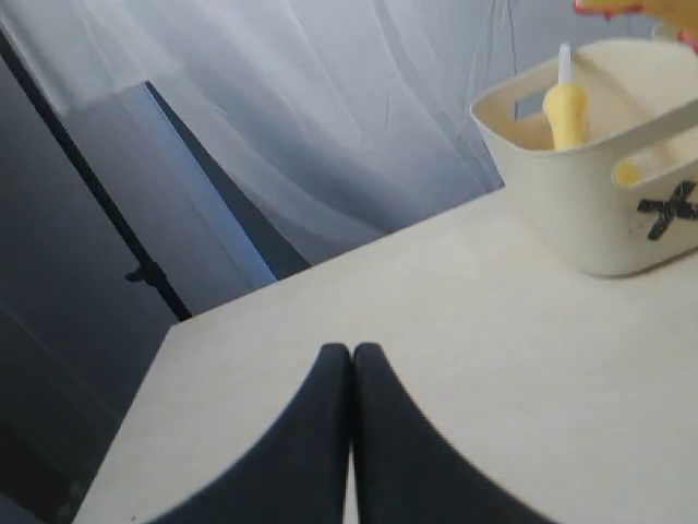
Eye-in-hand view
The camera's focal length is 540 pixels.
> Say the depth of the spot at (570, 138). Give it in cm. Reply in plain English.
From the lens, the spot at (570, 138) is about 52.9cm away.
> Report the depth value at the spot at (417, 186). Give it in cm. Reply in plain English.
In this image, the depth of the spot at (417, 186) is roughly 89.8cm.
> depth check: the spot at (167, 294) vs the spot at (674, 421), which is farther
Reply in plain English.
Of the two, the spot at (167, 294) and the spot at (674, 421), the farther is the spot at (167, 294).
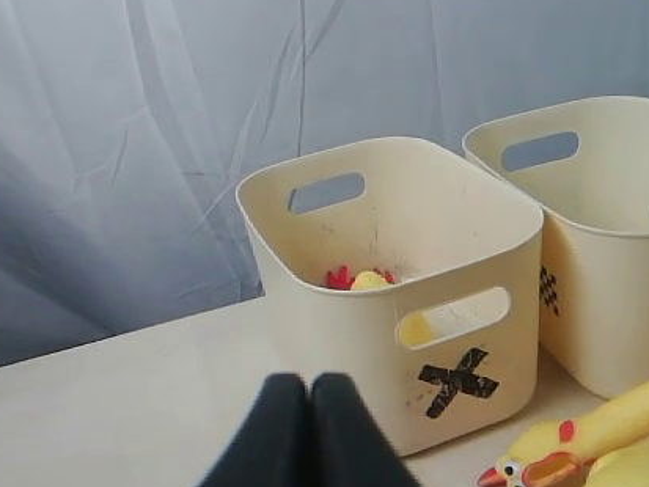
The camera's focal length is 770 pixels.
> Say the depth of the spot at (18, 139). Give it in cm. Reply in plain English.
From the lens, the spot at (18, 139) is about 79.2cm away.
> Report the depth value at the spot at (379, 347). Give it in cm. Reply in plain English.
In this image, the depth of the spot at (379, 347) is roughly 48.3cm.
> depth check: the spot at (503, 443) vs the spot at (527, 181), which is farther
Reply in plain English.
Of the two, the spot at (503, 443) and the spot at (527, 181), the farther is the spot at (527, 181).
